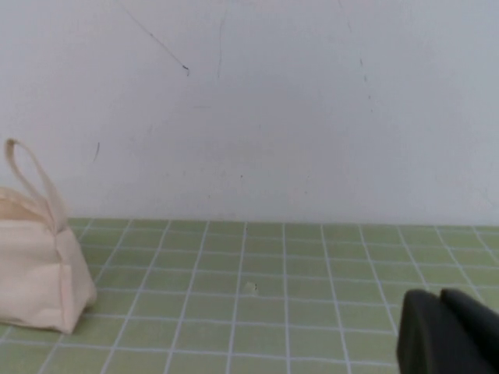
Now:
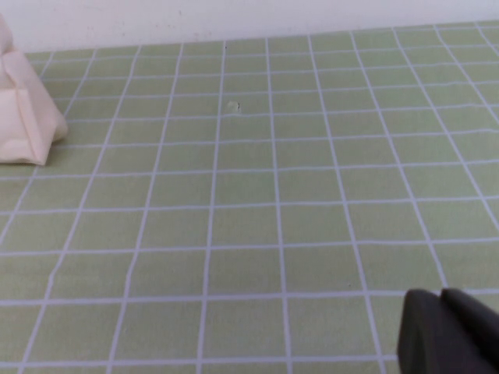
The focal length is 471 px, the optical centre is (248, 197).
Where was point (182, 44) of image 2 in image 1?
[208, 222]
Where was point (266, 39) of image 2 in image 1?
[283, 224]
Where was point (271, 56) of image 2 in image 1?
[287, 240]
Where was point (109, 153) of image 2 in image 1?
[131, 326]
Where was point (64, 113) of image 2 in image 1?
[95, 281]
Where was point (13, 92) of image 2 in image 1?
[58, 266]
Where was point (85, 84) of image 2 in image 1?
[117, 253]
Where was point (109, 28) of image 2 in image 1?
[145, 203]
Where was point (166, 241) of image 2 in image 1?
out of view
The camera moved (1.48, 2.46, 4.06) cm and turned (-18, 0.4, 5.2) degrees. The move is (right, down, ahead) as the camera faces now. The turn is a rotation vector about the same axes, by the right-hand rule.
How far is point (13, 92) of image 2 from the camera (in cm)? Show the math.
Same point in image 1: (58, 266)
Lens distortion: small
Corrected for the turn = (58, 266) rotated by (18, -0.4, -5.2) degrees = (55, 134)
Parallax in x = 55 - 13 = 42 px
Pixels from centre = 55 - 248 = -193 px
Depth = (focal length * move right - pixels from centre * move ahead) / parallax = (471 * 1.48 - (-193) * 4.06) / 42 = (697.08 - (-783.58)) / 42 = 1480.66 / 42 = 35.3 cm
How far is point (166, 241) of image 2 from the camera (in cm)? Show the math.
Same point in image 1: out of view, so can't triangulate
Estimated depth ≈ 33.5 cm
